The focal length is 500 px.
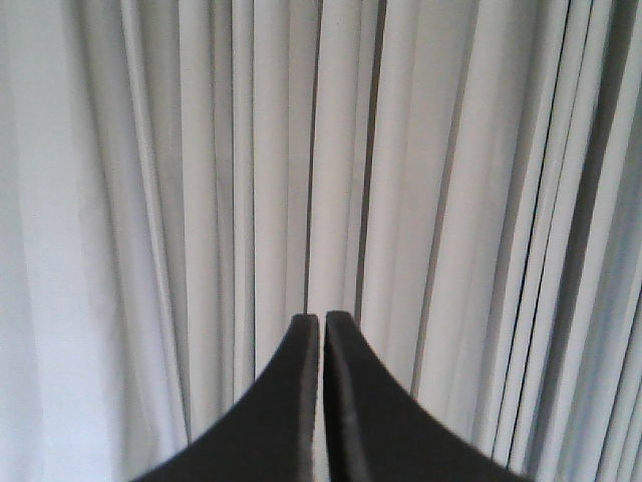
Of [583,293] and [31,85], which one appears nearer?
[31,85]

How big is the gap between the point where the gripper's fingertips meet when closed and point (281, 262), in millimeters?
858

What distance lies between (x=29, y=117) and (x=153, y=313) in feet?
1.40

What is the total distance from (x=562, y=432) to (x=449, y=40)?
838 millimetres

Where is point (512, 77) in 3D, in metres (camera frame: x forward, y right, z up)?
(0.896, 0.337, 0.263)

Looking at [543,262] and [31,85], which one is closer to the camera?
[31,85]

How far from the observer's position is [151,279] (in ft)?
3.24

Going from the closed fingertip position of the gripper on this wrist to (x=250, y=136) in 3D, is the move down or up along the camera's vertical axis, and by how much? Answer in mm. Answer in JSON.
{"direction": "up", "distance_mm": 191}

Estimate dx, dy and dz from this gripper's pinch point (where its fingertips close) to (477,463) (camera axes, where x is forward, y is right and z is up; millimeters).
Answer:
(-59, 19, 1)

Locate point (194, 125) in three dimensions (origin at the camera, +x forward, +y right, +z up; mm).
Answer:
(885, -229, 178)

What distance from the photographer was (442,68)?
0.91 m

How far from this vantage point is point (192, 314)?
100.2 cm

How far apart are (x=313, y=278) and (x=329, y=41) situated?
1.448 feet

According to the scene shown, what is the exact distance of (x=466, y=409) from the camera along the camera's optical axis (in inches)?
44.08

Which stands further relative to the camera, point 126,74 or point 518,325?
point 518,325

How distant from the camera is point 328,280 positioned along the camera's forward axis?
987mm

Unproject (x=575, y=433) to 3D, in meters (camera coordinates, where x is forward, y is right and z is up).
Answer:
(1.106, 0.554, -0.459)

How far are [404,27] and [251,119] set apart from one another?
11.98 inches

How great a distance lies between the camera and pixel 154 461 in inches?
43.08

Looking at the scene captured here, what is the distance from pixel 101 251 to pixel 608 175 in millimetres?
902

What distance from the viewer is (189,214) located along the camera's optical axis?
0.93 meters

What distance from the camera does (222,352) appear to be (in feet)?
3.53

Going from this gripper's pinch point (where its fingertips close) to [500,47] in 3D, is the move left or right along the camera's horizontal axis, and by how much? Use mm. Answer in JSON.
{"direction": "right", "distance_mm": 297}

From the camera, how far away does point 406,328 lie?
1.07m

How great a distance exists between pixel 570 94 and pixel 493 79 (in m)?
0.13
